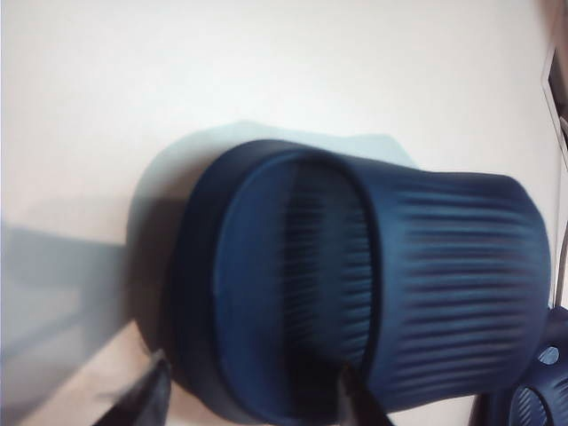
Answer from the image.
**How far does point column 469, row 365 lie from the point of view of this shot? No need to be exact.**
About 15 cm.

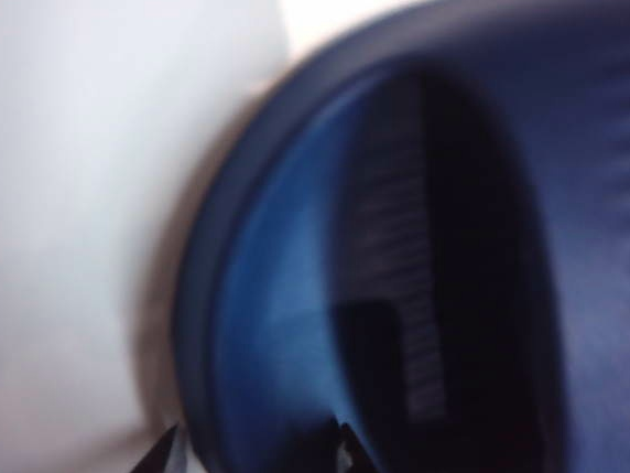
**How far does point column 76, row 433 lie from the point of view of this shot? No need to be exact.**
About 10 cm.

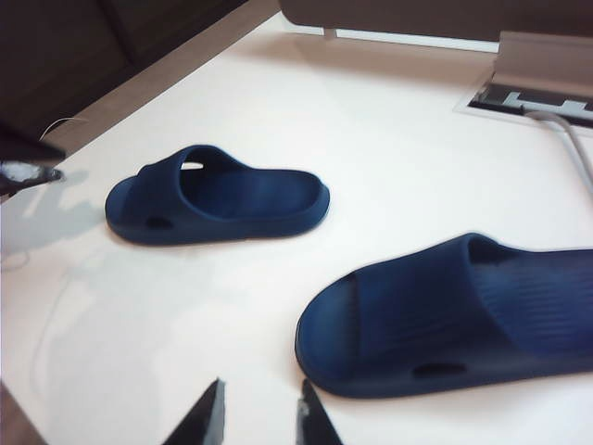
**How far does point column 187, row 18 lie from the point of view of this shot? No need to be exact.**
About 311 cm.

